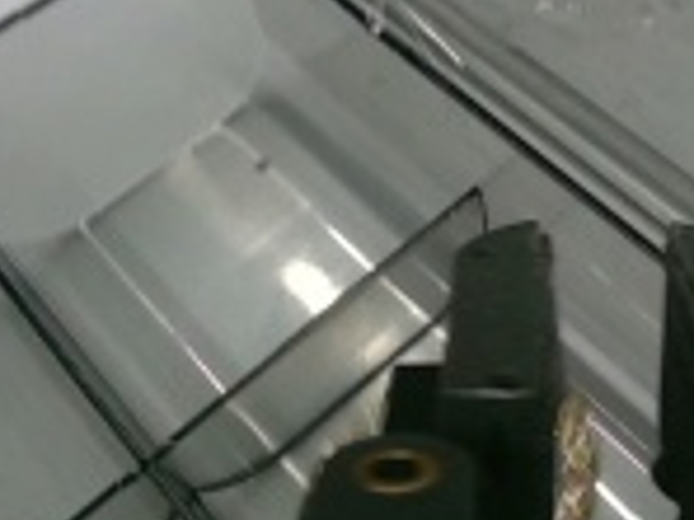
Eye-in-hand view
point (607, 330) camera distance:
14.9 cm.
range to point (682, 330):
8.3 cm.
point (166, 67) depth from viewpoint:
17.7 cm.
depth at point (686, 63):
18.0 cm.
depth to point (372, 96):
15.9 cm.
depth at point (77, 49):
16.4 cm.
